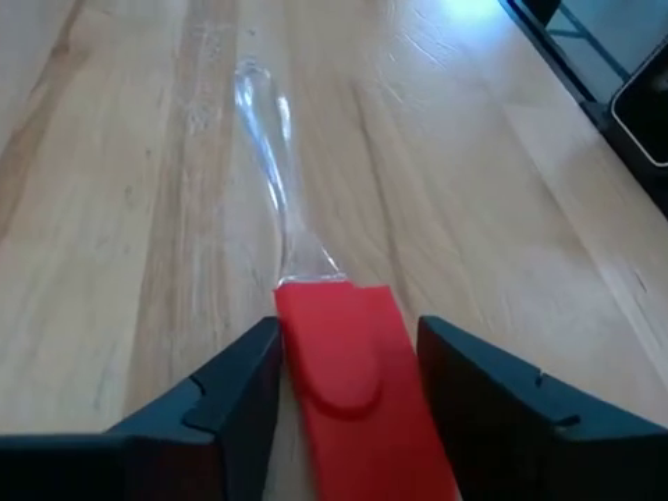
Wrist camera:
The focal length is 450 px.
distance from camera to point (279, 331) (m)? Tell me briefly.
The estimated depth of point (279, 331) from the camera is 0.099 metres.
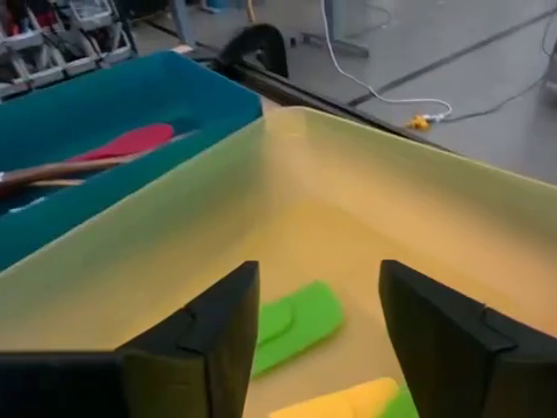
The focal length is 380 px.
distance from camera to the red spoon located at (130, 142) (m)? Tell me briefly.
The estimated depth of the red spoon located at (130, 142) from the camera is 0.352 metres.
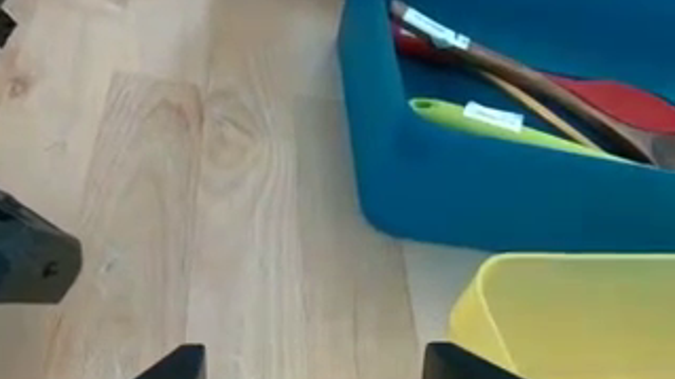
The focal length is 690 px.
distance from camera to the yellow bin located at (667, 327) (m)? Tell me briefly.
The estimated depth of the yellow bin located at (667, 327) from the camera is 0.286 metres.
